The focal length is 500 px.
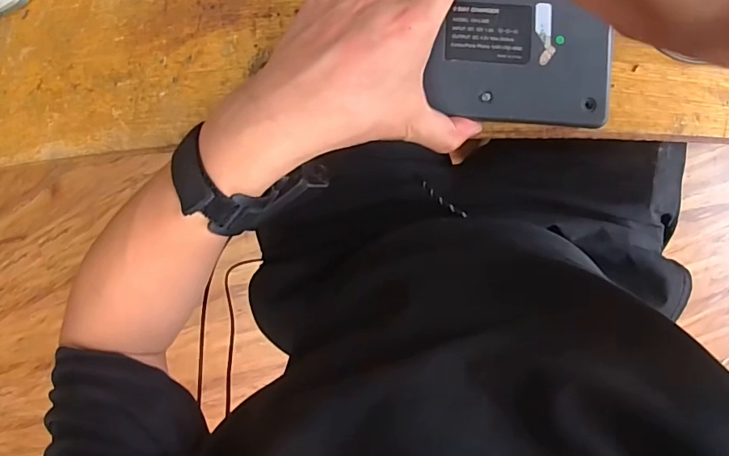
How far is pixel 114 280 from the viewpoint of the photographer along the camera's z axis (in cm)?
29.3

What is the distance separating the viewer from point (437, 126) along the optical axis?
289 mm

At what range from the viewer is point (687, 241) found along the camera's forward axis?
1076 millimetres

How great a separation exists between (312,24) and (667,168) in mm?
393

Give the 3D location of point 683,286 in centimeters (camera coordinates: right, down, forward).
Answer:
(32.5, 6.1, 43.2)

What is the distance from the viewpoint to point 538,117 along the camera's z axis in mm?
294

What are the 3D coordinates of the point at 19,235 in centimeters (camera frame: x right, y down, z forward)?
(-121.5, 2.4, 141.8)

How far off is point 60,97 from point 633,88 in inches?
18.45

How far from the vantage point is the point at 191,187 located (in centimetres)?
26.2

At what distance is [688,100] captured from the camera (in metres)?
0.30

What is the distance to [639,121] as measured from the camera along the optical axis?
308 millimetres

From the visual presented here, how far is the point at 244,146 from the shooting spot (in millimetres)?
252

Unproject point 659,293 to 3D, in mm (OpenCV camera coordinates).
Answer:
(293, 67, 430)

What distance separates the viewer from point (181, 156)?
275 mm

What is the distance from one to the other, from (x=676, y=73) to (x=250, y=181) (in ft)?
0.99

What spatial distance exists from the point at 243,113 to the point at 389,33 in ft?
0.29
